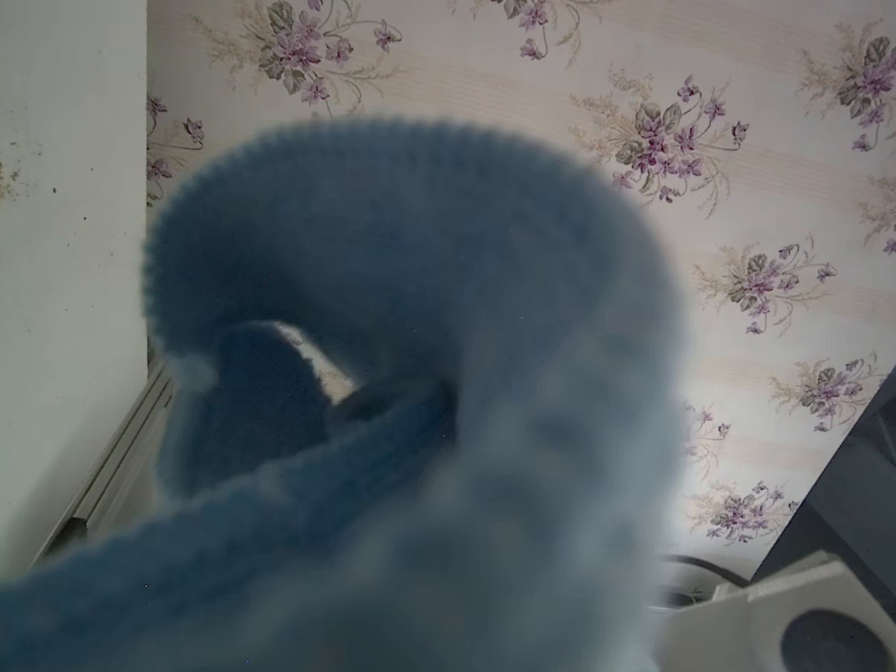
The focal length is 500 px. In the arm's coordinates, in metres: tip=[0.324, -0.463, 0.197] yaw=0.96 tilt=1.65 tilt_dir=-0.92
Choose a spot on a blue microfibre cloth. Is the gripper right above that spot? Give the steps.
Blue microfibre cloth: pixel (375, 597)
Spot straight below the gripper: left of the image
Error right in the image: about 0.019 m
Error up in the image: about 0.006 m
Image right, in the arm's axes = (cos(yaw), sin(yaw)) = (cos(0.96), sin(0.96)) = (0.574, 0.819)
Image up, in the arm's axes = (-sin(yaw), cos(yaw)) = (-0.819, 0.574)
Move = error right * image right + error up * image up = 0.019 * (0.574, 0.819) + 0.006 * (-0.819, 0.574) = (0.006, 0.019) m
New position = tip + move = (0.324, -0.463) + (0.006, 0.019) = (0.330, -0.444) m
Distance to move = sqrt(0.006^2 + 0.019^2) = 0.01992 m
Lined up (within 0.02 m)? 0.01992 < 0.02, so yes
